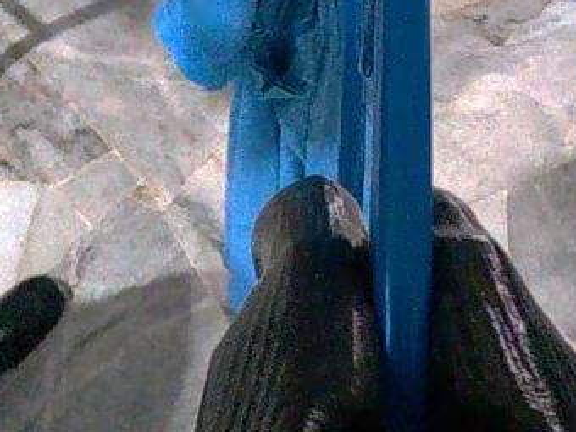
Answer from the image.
Who is nearer to the camera, the point at 17,339 or the blue bar located at 397,148?
the blue bar located at 397,148

camera to the point at 571,60 distance pls
No need to be exact.
102 cm

how far away is the point at 180,168 from the camera in this shot
No need to be exact.
89 cm

What's the range from the camera to the point at 383,77? No need to be exact.
7 cm

From the blue bar located at 397,148, how far is the point at 558,73? No need to be exact.
105 cm

I'd like to know which is nearer the camera: the point at 558,73 or the point at 14,197.
the point at 14,197

